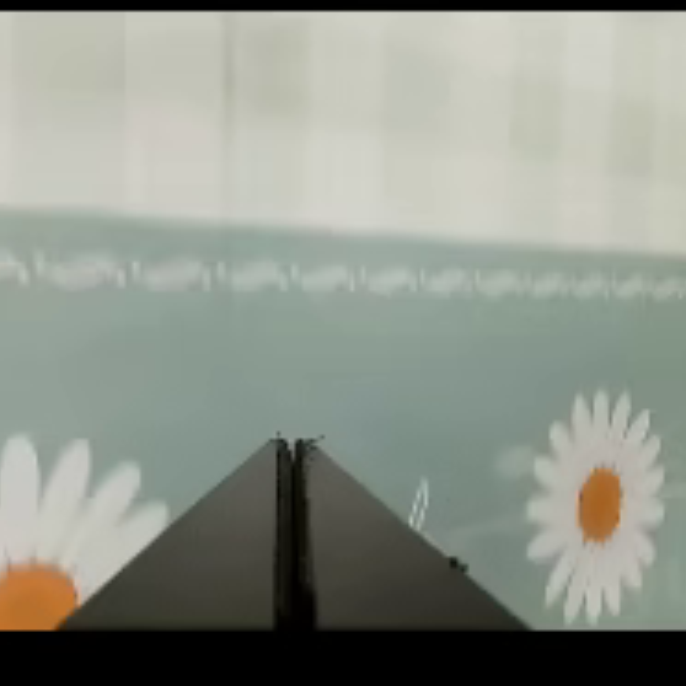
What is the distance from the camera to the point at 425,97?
0.391m

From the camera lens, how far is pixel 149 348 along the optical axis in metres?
0.321

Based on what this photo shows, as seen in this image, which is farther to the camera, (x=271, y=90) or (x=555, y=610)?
(x=555, y=610)

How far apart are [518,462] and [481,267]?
0.101 m

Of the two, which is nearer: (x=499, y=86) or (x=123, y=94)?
(x=123, y=94)

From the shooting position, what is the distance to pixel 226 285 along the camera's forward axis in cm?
33.8

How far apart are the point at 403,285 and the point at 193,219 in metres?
0.108

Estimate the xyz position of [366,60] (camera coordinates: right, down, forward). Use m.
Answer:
(0.010, -0.118, 0.370)

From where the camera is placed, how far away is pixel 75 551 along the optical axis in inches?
12.18

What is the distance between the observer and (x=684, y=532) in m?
0.539

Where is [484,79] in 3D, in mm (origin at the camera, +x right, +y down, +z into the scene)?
(66, -122, 413)

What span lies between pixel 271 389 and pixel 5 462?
10.7 cm

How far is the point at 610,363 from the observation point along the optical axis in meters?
0.487

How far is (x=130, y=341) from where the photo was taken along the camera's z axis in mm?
316

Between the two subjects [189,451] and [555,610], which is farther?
[555,610]

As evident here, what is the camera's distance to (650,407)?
512 millimetres

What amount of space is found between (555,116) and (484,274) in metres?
0.092

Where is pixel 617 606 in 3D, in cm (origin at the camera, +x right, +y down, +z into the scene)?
(15.4, 14.8, 50.5)

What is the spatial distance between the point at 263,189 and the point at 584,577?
0.929 feet

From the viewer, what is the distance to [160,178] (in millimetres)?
318

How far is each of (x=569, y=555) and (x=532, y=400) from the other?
91mm
